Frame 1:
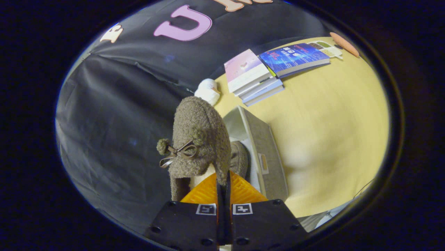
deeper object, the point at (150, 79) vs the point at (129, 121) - The point at (150, 79).
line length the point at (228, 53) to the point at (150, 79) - 60.0 centimeters.
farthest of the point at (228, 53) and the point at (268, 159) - The point at (228, 53).
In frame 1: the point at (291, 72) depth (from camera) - 28.5 centimeters.
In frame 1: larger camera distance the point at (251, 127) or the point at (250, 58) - The point at (250, 58).
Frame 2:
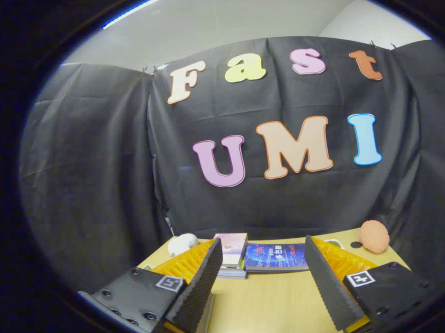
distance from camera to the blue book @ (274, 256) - 49.3 centimeters.
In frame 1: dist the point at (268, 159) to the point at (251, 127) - 7.9 centimeters.
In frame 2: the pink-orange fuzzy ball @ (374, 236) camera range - 35.2 centimeters.
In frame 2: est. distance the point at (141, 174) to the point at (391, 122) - 153.0 centimeters.
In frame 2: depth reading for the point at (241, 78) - 80.8 centimeters.
